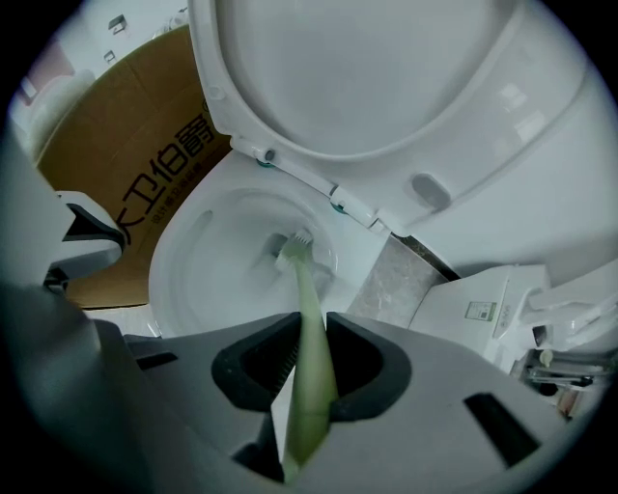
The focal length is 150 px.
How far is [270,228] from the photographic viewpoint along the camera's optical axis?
1.293 ft

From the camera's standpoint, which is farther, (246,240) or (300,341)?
(246,240)

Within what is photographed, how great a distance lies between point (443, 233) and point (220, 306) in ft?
2.462

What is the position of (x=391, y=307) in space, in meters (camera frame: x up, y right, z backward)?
(-0.299, 0.372, -0.600)

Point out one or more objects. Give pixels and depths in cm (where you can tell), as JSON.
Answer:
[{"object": "toilet brush", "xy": [300, 289]}, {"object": "white toilet bowl", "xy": [223, 260], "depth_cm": 33.6}]

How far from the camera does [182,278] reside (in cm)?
25.5

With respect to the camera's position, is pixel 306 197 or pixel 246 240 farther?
pixel 246 240

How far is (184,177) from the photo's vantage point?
279mm

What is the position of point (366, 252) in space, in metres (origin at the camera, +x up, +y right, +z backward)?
(-0.015, 0.090, -0.231)

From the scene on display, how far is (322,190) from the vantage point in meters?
0.230

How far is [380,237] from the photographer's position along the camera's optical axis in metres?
0.236

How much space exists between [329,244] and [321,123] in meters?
0.172

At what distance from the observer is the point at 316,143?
15.8cm

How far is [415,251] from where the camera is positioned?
646mm

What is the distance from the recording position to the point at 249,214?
13.58 inches

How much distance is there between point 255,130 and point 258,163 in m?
0.074

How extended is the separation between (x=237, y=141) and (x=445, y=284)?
2.903 feet

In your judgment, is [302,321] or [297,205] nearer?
[302,321]
